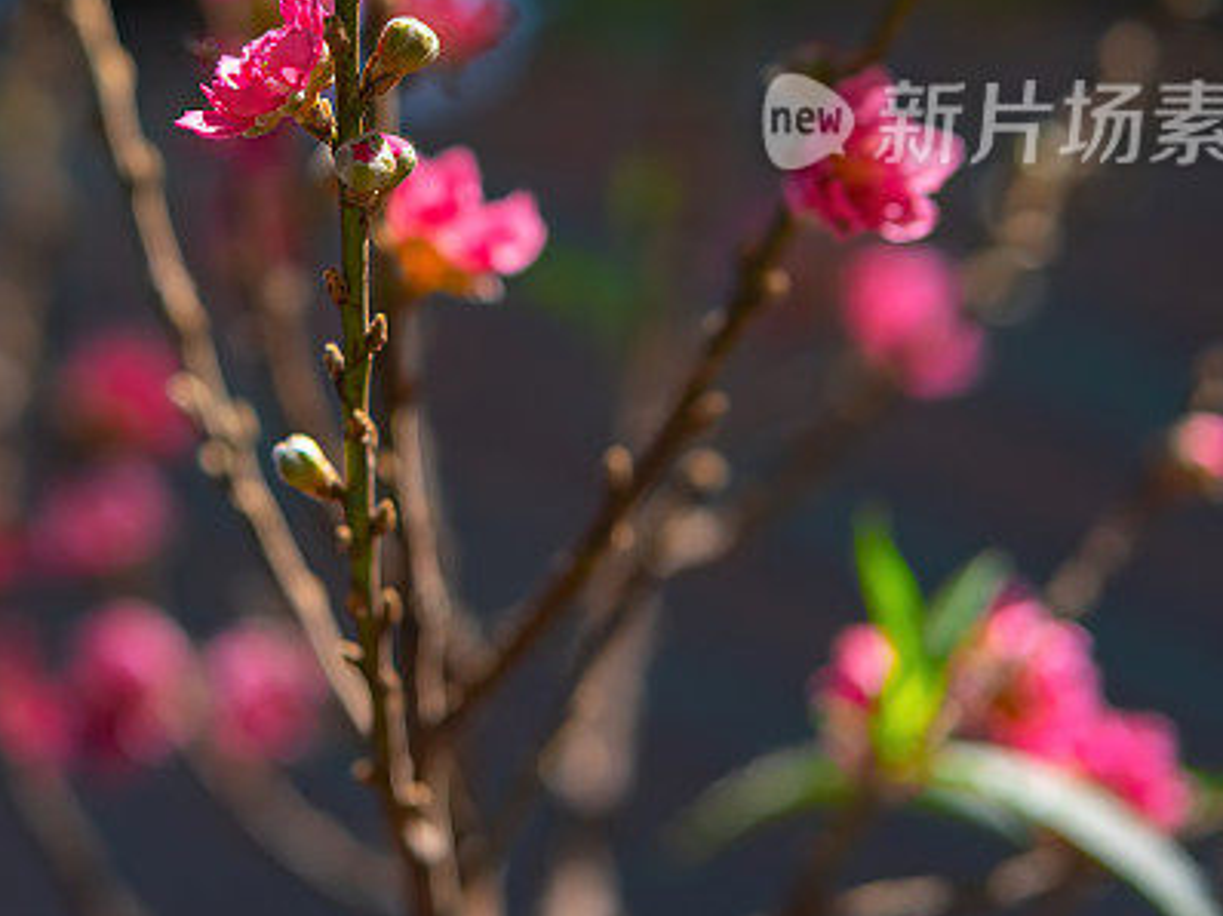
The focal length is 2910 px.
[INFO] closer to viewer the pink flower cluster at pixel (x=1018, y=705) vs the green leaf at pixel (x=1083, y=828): The green leaf.
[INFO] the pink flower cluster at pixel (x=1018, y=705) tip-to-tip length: 70 millimetres.
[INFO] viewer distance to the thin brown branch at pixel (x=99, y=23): 518 millimetres.
